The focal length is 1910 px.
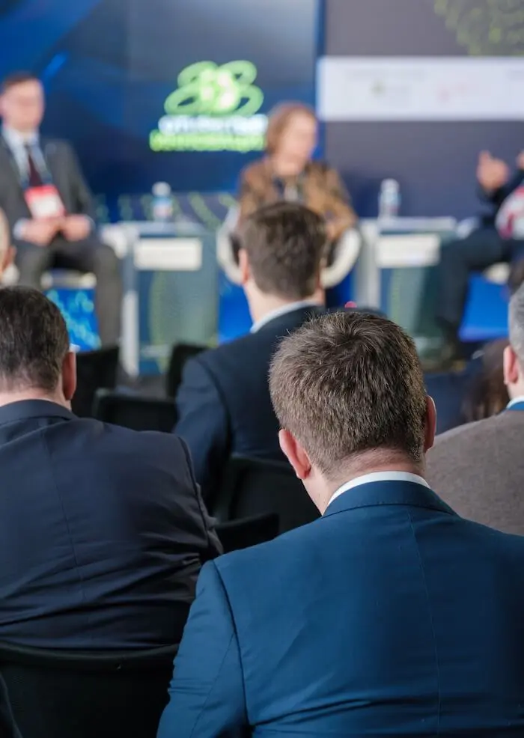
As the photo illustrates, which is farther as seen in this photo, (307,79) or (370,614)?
(307,79)

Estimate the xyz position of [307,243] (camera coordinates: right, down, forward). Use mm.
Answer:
(133, -367, 5608)

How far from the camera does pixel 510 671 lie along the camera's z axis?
2069 mm

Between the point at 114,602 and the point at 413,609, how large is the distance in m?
1.09

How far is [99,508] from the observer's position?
10.4 feet

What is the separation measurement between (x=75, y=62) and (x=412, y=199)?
257 centimetres

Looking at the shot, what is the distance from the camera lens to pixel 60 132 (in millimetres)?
12573

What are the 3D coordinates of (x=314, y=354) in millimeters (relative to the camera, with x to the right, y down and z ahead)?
(66, -18, 2421)

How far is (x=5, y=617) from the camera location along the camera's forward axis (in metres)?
3.06

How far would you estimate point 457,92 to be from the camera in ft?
43.0

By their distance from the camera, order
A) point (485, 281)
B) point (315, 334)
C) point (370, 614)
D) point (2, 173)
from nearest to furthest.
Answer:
1. point (370, 614)
2. point (315, 334)
3. point (2, 173)
4. point (485, 281)

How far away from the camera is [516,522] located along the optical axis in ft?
10.6

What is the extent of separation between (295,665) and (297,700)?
4 cm

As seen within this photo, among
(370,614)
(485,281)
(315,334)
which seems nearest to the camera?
(370,614)

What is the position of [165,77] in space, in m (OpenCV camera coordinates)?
(-0.64, -1.92, 12.61)

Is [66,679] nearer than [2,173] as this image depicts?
Yes

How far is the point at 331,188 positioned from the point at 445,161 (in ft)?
6.83

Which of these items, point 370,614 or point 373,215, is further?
point 373,215

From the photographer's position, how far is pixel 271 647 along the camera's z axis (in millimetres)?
2089

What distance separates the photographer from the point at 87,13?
488 inches

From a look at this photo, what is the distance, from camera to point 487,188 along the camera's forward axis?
12772mm

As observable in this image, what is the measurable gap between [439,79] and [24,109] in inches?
127

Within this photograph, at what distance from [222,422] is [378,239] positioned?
703 cm
